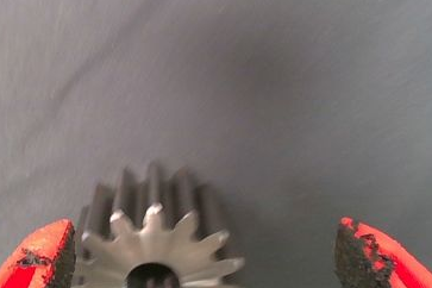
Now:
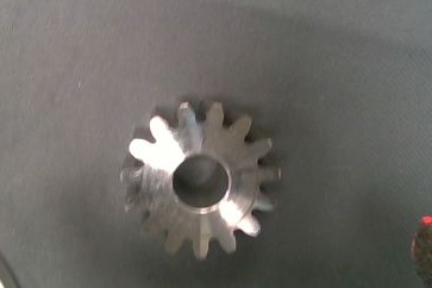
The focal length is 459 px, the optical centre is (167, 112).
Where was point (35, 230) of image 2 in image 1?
out of view
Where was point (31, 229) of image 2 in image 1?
out of view
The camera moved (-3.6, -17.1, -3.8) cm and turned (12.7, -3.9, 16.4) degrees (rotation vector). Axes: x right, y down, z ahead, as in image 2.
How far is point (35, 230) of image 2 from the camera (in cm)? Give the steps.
In image 1: out of view, so can't triangulate
Depth ≈ 15.0 cm
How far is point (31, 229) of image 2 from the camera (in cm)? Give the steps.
In image 1: out of view, so can't triangulate
Depth ≈ 15.0 cm
